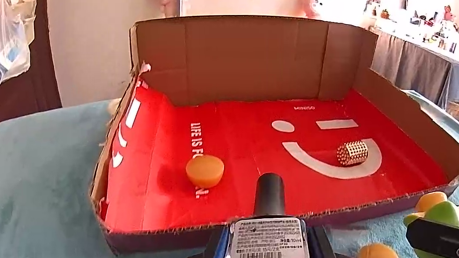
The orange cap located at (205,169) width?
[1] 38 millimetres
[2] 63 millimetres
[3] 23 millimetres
1

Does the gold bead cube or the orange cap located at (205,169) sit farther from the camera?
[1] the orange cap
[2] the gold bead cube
2

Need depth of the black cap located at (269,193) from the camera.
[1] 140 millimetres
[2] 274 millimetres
1

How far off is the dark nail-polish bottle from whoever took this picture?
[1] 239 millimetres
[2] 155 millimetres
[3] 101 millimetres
3

